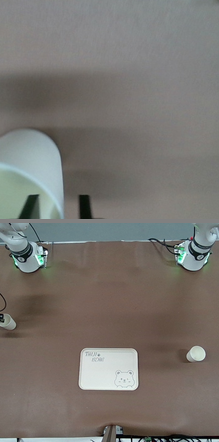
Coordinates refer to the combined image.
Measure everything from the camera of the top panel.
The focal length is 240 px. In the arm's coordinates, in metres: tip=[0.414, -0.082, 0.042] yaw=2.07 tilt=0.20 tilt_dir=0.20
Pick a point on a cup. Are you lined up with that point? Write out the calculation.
Cup: at (14, 163)
Spot straight below the gripper: (58, 207)
Gap right in the picture ≈ -0.020 m
Gap up in the picture ≈ 0.045 m
Picture right, in the arm's axes = (cos(yaw), sin(yaw)) = (cos(2.07), sin(2.07)) = (-0.479, 0.878)
Picture up, in the arm's axes = (-sin(yaw), cos(yaw)) = (-0.878, -0.479)
Move = gap right * picture right + gap up * picture up = -0.020 * (-0.479, 0.878) + 0.045 * (-0.878, -0.479) = (-0.030, -0.039) m
Target = tip + move = (0.414, -0.082) + (-0.030, -0.039) = (0.384, -0.121) m
Length of the move = sqrt((-0.030)^2 + (-0.039)^2) = 0.049 m
Lined up (within 0.02 m)? 0.049 >= 0.02, so no
